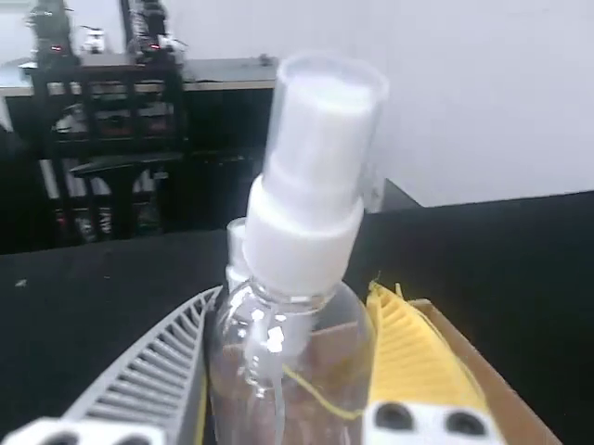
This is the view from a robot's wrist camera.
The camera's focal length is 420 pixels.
The point at (201,137) and the point at (549,427): distance? In centimeters, please.
roughly 176.8 cm
What is the depth value of the point at (201,137)? In centimeters, please.
roughly 188.6 cm
farther from camera: the point at (226,31) or the point at (432,250)?
the point at (226,31)
What's the distance from my viewpoint to the point at (179,245)? In centimeters, please.
roughly 50.2 cm
Tell me: the point at (207,65) or the point at (505,222), which is nearer the camera?
the point at (505,222)
I want to know how far the point at (549,427) is from the camera. In centimeters, please.
roughly 28.7 cm
